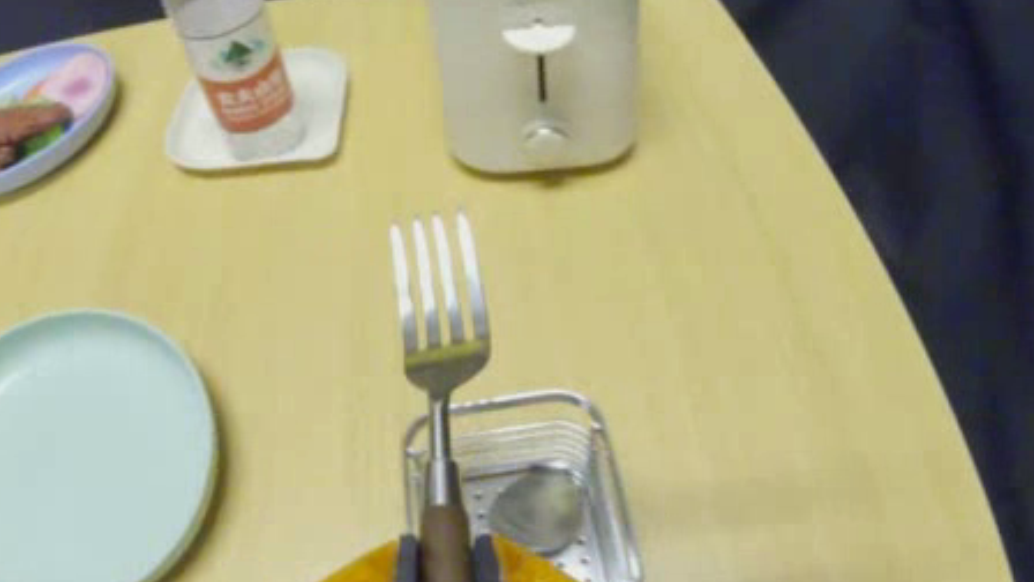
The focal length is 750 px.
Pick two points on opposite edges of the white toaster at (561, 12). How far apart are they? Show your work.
Real size ≈ 11.3 cm
Edge pixels: (430, 19), (638, 8)
Size in pixels = √((638 - 430)² + (19 - 8)²) = 208 px
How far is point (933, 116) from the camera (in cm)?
80.1
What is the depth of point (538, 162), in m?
0.461
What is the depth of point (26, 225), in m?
0.511
